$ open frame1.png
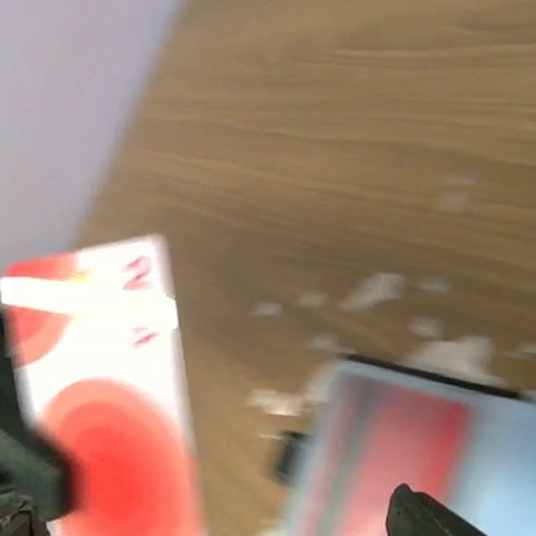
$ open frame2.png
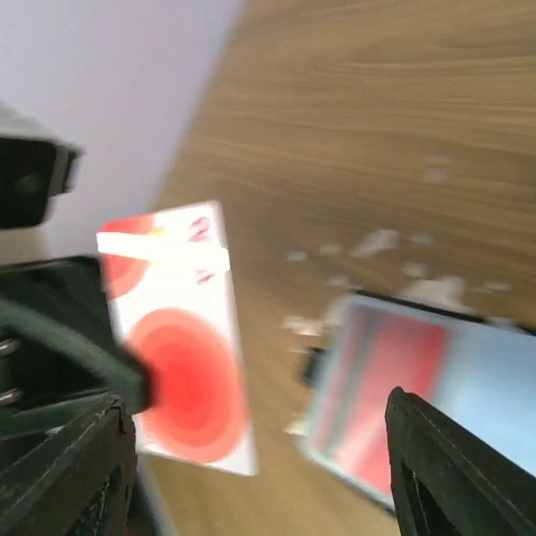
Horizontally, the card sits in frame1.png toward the left.
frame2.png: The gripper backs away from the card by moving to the right.
